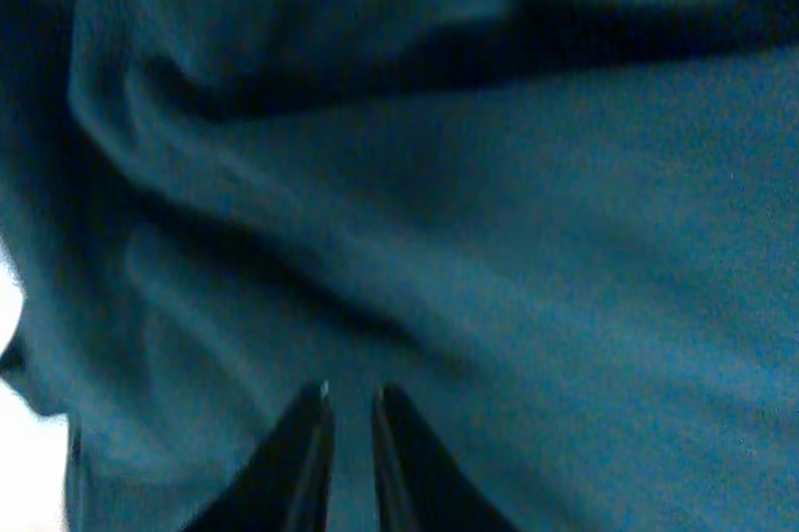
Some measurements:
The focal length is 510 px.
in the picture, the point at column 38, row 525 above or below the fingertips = below
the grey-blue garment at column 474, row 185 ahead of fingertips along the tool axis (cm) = 5.0
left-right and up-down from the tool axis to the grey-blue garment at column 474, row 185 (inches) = right: 1.2, then up: 1.3
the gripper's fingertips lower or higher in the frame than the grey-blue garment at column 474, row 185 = lower
